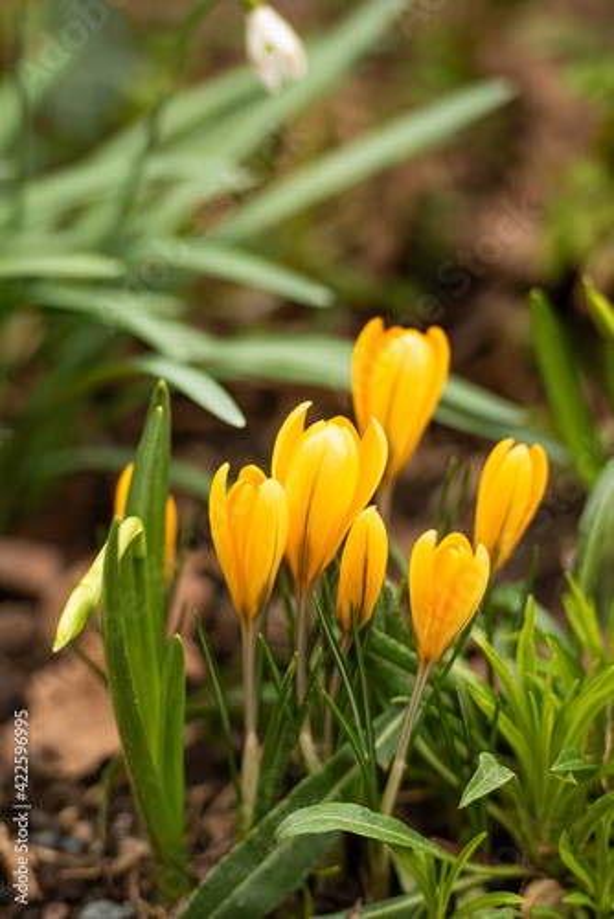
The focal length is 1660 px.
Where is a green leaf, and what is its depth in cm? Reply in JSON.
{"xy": [133, 723], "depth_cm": 38.5}
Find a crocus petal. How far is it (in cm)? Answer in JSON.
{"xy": [399, 385], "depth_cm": 40.4}
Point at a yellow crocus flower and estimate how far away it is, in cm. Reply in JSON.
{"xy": [438, 618], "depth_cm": 36.9}
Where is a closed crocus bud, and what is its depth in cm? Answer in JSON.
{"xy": [324, 486], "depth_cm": 36.6}
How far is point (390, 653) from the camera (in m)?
0.403
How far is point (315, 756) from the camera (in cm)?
41.0
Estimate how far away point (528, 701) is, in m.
0.393
